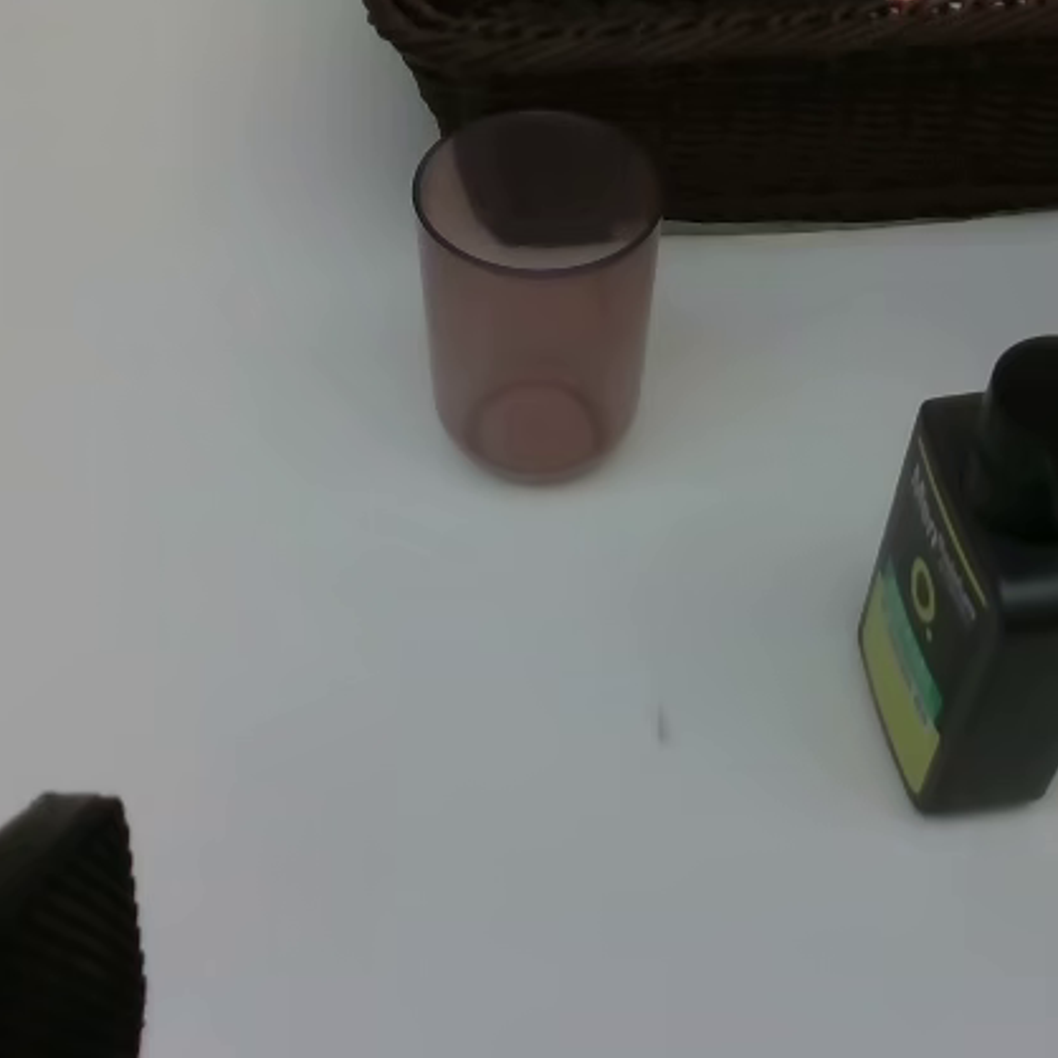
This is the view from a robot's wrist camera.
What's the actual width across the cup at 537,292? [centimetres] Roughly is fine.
Approximately 6 cm
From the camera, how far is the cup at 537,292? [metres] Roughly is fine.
Approximately 0.40 m
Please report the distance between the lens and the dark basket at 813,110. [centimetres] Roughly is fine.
Approximately 50 cm
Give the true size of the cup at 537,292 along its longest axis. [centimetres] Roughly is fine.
Approximately 11 cm
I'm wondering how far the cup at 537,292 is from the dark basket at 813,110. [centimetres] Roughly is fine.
Approximately 14 cm
